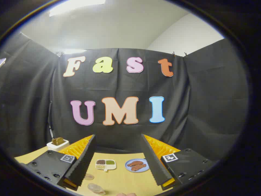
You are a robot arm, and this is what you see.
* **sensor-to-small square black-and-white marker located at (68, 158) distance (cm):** 4.9
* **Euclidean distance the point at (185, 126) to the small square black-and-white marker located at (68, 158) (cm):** 111.9
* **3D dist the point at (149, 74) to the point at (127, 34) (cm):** 92.1
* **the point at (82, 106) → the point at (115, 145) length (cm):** 58.9
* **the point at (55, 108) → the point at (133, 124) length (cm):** 99.2
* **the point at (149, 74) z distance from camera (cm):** 93.4
